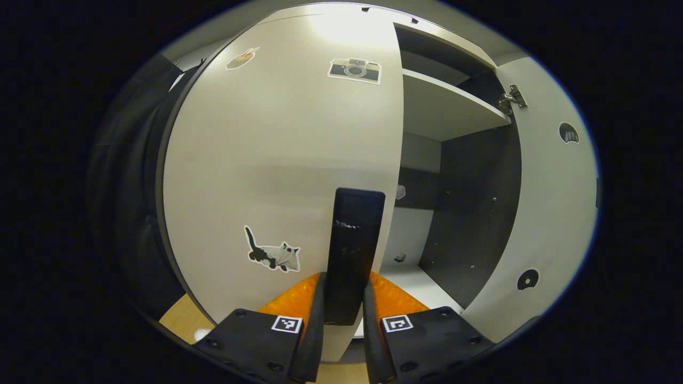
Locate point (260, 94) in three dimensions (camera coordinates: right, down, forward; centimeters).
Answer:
(-7.7, -10.6, 12.2)

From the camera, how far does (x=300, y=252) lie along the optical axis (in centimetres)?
14.2

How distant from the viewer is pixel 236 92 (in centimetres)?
12.1

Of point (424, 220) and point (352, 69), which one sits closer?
point (352, 69)

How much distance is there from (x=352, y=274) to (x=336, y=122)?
0.14 meters

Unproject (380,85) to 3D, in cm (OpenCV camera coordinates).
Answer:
(3.6, -11.2, 12.3)

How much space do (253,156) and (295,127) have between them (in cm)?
4.6

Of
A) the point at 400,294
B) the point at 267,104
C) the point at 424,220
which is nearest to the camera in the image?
the point at 400,294

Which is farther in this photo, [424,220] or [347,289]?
[424,220]

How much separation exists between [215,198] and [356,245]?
5.56 inches

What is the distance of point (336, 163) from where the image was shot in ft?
0.43

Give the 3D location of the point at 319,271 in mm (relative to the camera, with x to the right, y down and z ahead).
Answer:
(-21, 84, 144)

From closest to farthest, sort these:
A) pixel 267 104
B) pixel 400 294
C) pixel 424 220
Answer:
pixel 400 294
pixel 267 104
pixel 424 220

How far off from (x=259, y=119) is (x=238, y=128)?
2.4cm

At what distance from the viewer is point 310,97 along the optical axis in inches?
4.90

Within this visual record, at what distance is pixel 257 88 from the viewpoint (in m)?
0.12

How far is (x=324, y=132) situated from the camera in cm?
12.9

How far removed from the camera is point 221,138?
12.7 cm

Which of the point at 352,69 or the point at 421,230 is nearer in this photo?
the point at 352,69

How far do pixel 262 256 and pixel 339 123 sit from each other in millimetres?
155

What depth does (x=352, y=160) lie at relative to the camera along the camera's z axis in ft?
0.43

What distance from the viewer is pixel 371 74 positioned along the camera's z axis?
4.79 inches

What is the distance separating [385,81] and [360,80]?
0.076 feet
